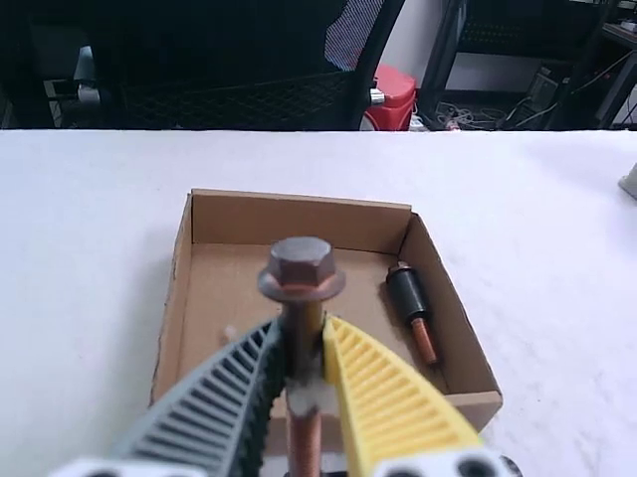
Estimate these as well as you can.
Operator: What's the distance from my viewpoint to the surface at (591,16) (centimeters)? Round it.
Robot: approximately 188 cm
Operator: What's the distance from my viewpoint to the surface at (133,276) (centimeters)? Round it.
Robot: approximately 27 cm
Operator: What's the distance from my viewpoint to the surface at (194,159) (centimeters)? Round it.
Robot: approximately 40 cm
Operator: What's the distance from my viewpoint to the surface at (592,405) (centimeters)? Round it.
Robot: approximately 27 cm
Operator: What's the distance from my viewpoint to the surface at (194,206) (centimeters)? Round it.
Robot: approximately 29 cm
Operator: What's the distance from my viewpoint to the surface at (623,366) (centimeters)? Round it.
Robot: approximately 30 cm
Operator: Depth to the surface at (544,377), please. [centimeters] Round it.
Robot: approximately 27 cm
